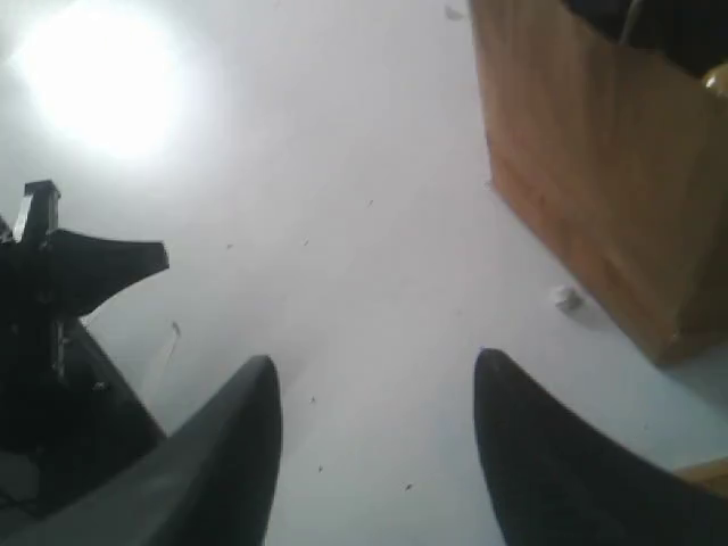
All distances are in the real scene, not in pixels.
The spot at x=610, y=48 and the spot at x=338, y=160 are 15.3 inches apart.
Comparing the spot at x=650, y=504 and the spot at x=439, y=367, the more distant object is the spot at x=439, y=367.
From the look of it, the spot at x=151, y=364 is 21.1 inches from the camera.
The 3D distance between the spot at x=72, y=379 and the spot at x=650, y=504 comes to 21.5 inches.
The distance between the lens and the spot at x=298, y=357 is 19.4 inches.
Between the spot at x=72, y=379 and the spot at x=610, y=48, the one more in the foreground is the spot at x=610, y=48.
